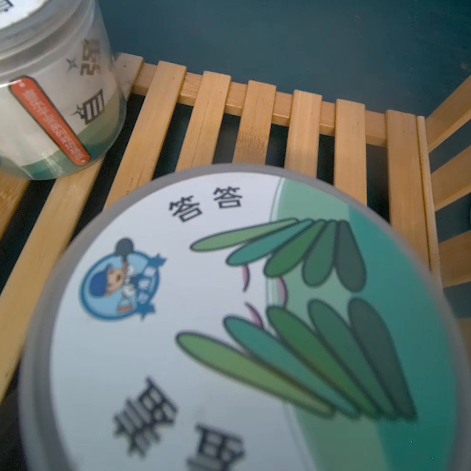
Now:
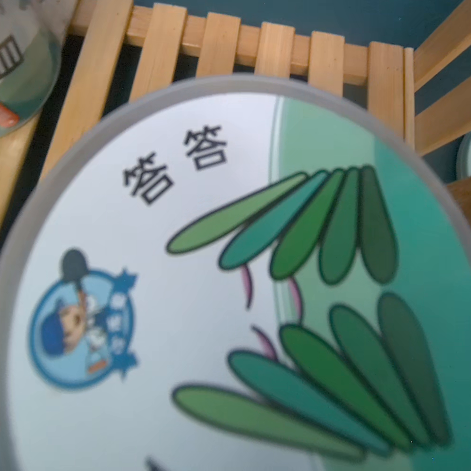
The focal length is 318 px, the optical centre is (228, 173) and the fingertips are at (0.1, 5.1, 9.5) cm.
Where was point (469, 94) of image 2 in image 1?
out of view
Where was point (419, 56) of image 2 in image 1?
[430, 123]
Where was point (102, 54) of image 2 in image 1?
[159, 110]
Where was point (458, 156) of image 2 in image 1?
out of view
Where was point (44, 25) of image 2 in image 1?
[118, 84]
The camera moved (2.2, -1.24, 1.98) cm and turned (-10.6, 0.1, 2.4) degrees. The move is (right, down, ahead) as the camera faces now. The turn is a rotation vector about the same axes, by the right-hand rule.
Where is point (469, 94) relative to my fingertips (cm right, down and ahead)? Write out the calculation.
Match in image 1: out of view, so can't triangulate
Depth by eye ≈ 13.7 cm
Right of the camera ≈ 10.4 cm
Down from the camera ≈ -3.2 cm
Offset = (right, down, depth) - fingertips = (10.4, -3.2, 13.7) - (0.1, 5.1, 9.5) = (10.3, -8.3, 4.2) cm
Is that point where the fingertips would close? no
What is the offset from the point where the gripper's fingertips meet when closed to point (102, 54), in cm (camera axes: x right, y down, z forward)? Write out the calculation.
Match in image 1: (159, 110)
Lens distortion: small
Corrected for the turn = (159, 110) rotated by (10.6, -0.1, -2.4) degrees = (151, 49)
Disparity in x = 151 - 102 = 49 px
Pixels from centre = 151 - 228 = -77 px
Depth = (focal length * move right - pixels from centre * move ahead) / disparity = (318 * 2.2 - (-77) * 1.98) / 49 = (699.6 - (-152.46)) / 49 = 852.06 / 49 = 17.4 cm
Right of the camera ≈ -6.9 cm
Down from the camera ≈ -6.1 cm
Offset = (right, down, depth) - fingertips = (-6.9, -6.1, 17.4) - (0.1, 5.1, 9.5) = (-7.0, -11.2, 7.9) cm
Is that point where the fingertips would close? no
